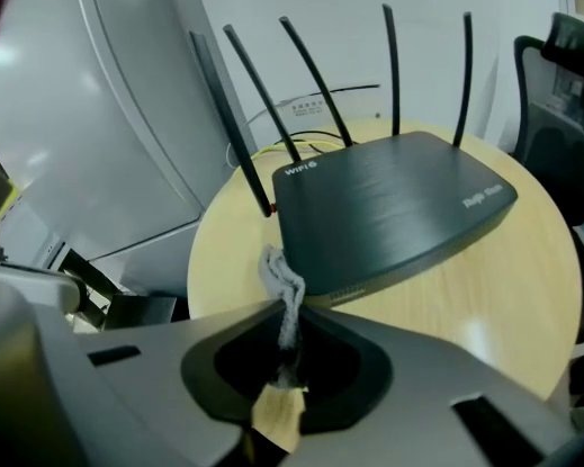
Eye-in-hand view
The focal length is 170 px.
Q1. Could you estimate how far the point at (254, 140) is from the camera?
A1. around 49 cm

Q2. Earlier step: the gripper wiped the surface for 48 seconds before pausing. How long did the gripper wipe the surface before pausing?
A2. 48 seconds

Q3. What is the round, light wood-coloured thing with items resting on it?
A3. A round table

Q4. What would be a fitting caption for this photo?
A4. A robot's wrist camera looks over a black Wi-Fi router on a round wooden table.

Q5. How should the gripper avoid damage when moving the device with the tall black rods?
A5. Hold it by its solid body and avoid pulling or bending the thin rods.

